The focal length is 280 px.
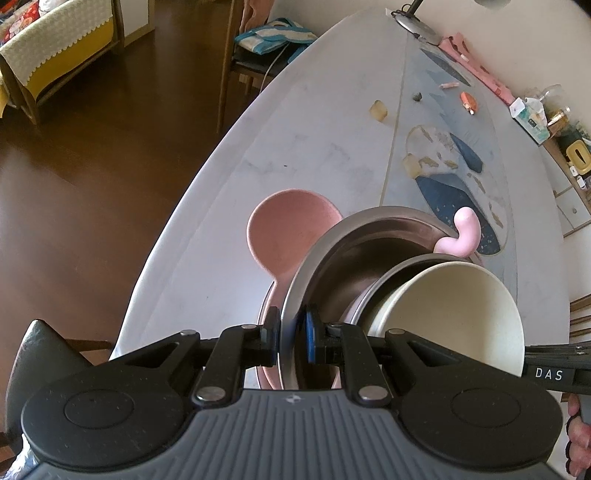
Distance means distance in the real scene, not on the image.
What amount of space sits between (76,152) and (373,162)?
4.452 feet

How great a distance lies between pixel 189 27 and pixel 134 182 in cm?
150.9

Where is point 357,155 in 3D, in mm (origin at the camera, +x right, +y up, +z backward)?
(82, 115, -329)

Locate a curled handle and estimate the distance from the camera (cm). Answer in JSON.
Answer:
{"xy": [462, 236], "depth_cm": 15.7}

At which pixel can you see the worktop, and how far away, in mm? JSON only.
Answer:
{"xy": [314, 148], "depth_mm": 313}

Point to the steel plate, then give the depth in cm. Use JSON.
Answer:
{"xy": [332, 266], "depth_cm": 16.1}

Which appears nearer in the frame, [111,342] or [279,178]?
[279,178]

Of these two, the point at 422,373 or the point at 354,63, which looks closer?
the point at 422,373

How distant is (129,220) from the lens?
94.8 cm

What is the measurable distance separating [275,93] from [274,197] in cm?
21.9

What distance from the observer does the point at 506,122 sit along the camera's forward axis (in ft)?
1.96

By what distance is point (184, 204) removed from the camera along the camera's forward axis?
247 millimetres

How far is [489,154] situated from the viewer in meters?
0.46

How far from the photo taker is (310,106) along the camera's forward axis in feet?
1.12

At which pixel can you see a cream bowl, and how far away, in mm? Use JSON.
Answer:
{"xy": [454, 314], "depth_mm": 144}

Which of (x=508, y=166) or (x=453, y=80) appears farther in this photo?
(x=453, y=80)

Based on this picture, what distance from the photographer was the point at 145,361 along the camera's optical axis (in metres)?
0.07

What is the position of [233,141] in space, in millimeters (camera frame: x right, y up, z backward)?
(-66, 117, -287)

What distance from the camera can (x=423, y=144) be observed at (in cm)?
38.3

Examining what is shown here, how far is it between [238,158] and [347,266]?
0.591 feet

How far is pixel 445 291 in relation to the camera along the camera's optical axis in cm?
14.0
